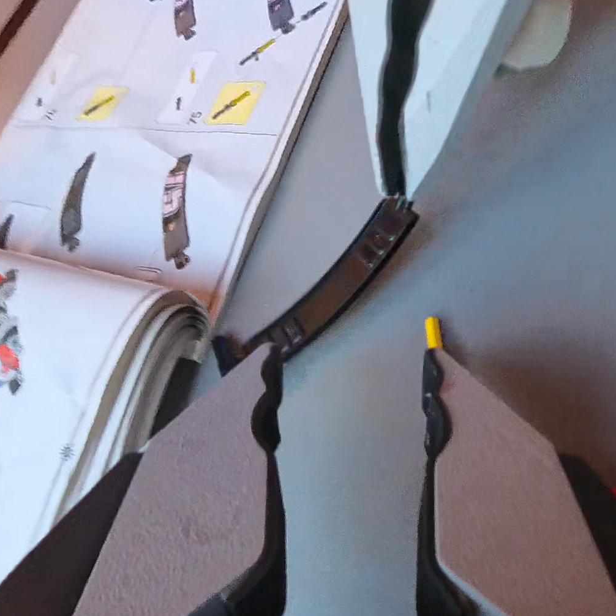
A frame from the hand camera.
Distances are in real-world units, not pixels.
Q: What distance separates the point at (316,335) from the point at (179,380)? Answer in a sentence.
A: The estimated distance from the point at (179,380) to the point at (316,335) is 6.4cm.
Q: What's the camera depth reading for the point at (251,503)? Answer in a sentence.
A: The point at (251,503) appears at a camera distance of 7.9cm.
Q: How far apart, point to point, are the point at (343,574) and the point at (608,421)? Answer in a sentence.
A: The 3D distance between the point at (343,574) and the point at (608,421) comes to 10.1cm.
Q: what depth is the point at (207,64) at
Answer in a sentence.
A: The estimated depth of the point at (207,64) from the camera is 31.2cm.
